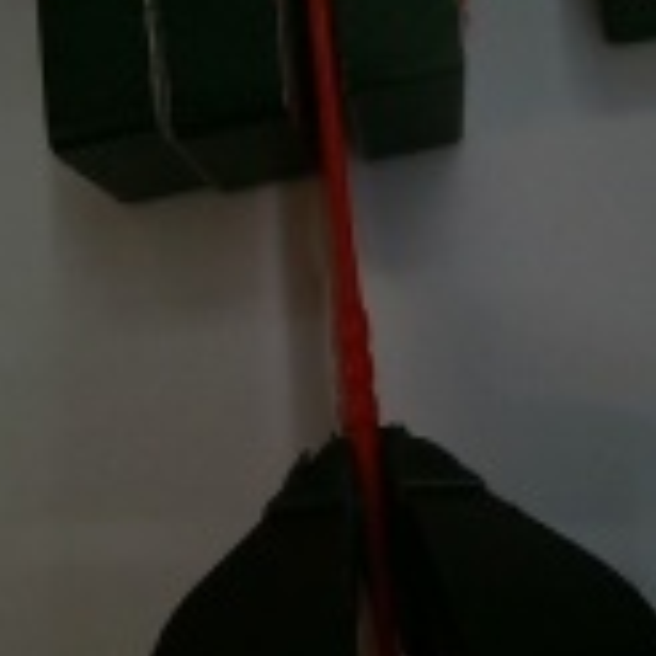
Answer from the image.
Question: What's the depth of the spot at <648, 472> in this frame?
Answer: 159 mm

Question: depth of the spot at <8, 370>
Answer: 176 mm

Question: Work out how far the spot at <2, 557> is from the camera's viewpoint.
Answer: 174 mm

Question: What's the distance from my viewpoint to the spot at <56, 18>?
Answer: 138 mm

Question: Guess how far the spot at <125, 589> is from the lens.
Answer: 170 mm

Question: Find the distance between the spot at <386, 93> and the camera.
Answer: 138 mm

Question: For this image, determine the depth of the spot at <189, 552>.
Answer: 169 mm

